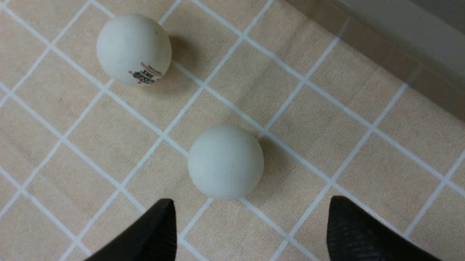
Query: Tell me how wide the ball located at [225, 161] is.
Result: 4 cm
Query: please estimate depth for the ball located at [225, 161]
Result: 16 cm
